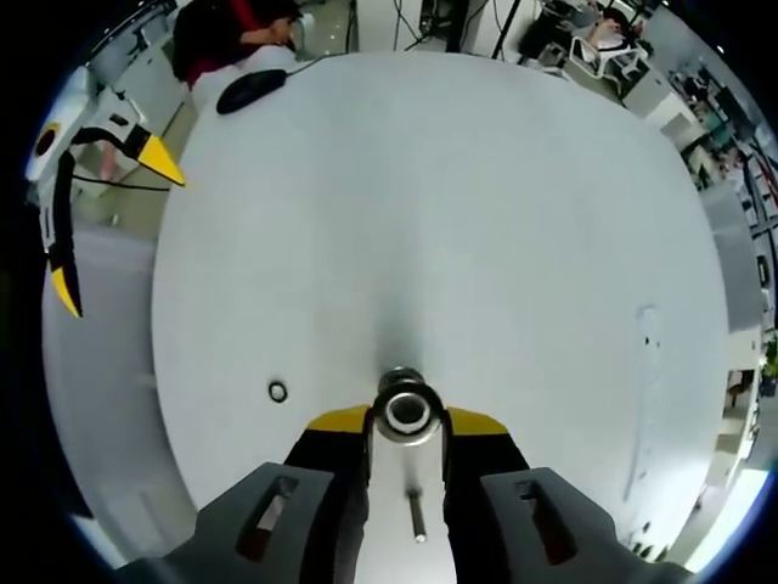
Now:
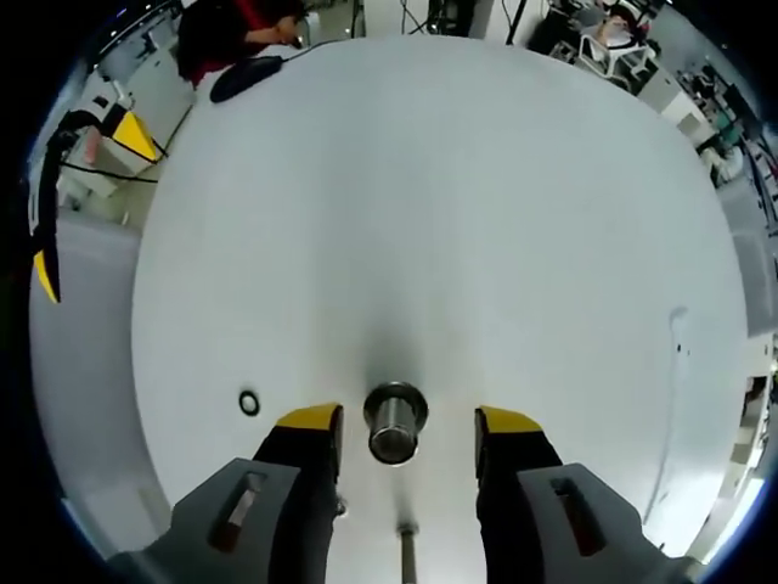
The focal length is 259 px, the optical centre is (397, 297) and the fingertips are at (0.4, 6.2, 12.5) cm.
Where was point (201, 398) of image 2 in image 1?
[229, 391]
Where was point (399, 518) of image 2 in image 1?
[406, 484]
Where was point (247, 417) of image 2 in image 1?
[276, 404]
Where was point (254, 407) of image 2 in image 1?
[282, 395]
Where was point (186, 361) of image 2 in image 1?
[212, 359]
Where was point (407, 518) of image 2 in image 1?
[413, 484]
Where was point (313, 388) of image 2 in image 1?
[331, 377]
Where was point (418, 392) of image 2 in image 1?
[424, 380]
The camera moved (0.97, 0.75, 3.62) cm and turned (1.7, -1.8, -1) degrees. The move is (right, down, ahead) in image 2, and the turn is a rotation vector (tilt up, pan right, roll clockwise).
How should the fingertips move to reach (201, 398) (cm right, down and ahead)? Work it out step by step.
In image 1: (229, 391)
Lens distortion: too large to triangulate
Depth ≈ 15.0 cm
Right of the camera ≈ -15.7 cm
Down from the camera ≈ 8.0 cm
Offset = (right, down, depth) - fingertips = (-15.7, 8.0, 15.0) - (0.4, 6.2, 12.5) = (-16.1, 1.8, 2.5) cm
Would the fingertips close on that exact spot? no
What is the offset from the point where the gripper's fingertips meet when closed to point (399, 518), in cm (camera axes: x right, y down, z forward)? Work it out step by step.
In image 1: (406, 484)
Lens distortion: too large to triangulate
Depth ≈ 13.5 cm
Right of the camera ≈ 0.1 cm
Down from the camera ≈ 15.9 cm
Offset = (right, down, depth) - fingertips = (0.1, 15.9, 13.5) - (0.4, 6.2, 12.5) = (-0.3, 9.7, 1.0) cm
Would the fingertips close on that exact spot? no
